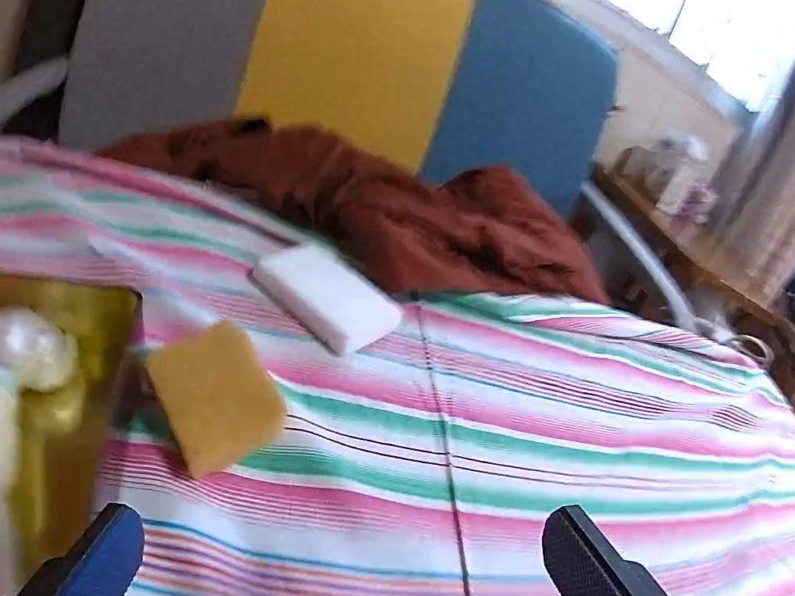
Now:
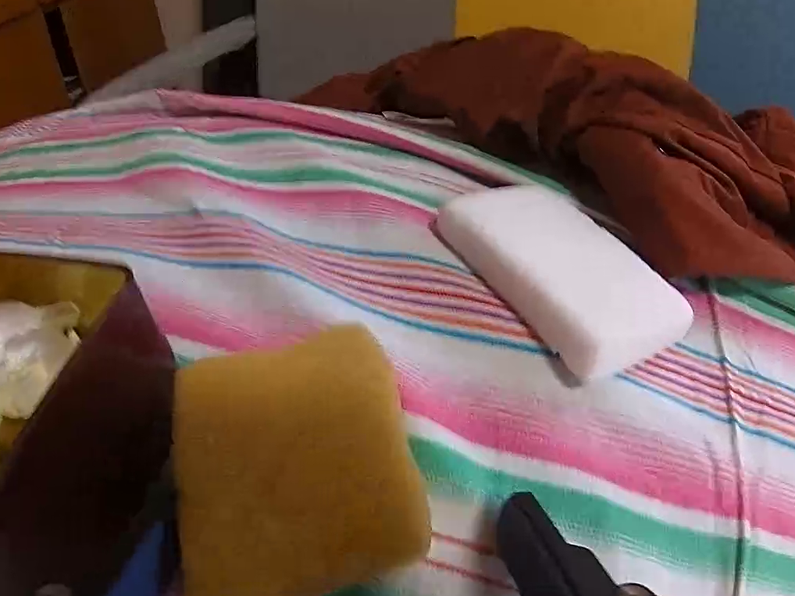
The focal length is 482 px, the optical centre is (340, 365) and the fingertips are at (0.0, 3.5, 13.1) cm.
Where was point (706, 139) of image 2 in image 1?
[420, 211]
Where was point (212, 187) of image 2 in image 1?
[99, 235]
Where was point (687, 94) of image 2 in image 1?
[412, 184]
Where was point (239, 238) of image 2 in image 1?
[136, 272]
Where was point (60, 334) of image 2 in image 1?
[60, 332]
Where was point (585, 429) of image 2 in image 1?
[347, 375]
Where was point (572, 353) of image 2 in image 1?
[334, 340]
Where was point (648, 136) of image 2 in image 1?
[384, 212]
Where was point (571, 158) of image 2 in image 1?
[333, 223]
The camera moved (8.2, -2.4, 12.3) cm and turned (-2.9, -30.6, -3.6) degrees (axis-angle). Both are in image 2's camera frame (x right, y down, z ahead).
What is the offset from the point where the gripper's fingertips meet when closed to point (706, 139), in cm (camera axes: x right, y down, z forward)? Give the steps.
Match in image 1: (420, 211)
Lens distortion: too large to triangulate
Estimated depth: about 16.6 cm
Right of the camera: about 18.1 cm
Down from the camera: about -11.2 cm
From the fingertips = (right, down, depth) - fingertips = (18.1, -11.2, 16.6) - (0.0, 3.5, 13.1) = (18.1, -14.7, 3.5) cm
If I closed now, would that point be between the fingertips? no
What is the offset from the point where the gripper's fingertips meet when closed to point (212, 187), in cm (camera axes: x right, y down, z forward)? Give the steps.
Match in image 1: (99, 235)
Lens distortion: too large to triangulate
Estimated depth: about 23.5 cm
Right of the camera: about -6.7 cm
Down from the camera: about -9.4 cm
From the fingertips = (right, down, depth) - fingertips = (-6.7, -9.4, 23.5) - (0.0, 3.5, 13.1) = (-6.7, -12.9, 10.4) cm
If I closed now, would that point be between the fingertips? no
